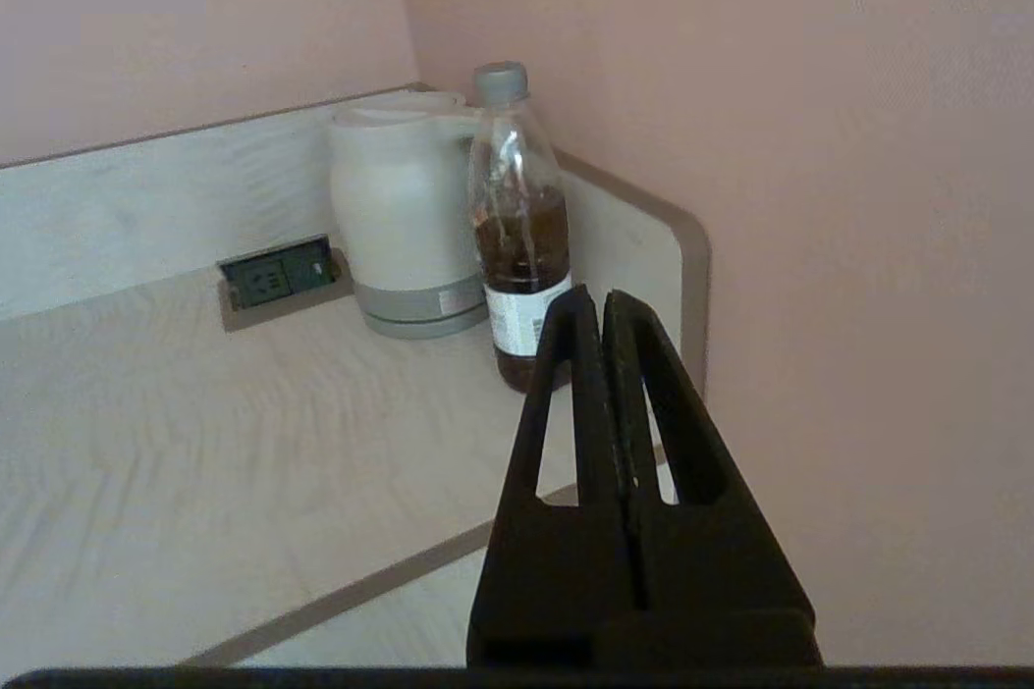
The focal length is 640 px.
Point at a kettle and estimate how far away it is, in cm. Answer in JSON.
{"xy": [401, 132], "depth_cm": 47.3}
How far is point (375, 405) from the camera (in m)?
0.48
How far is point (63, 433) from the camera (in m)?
0.49
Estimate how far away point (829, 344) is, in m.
0.31
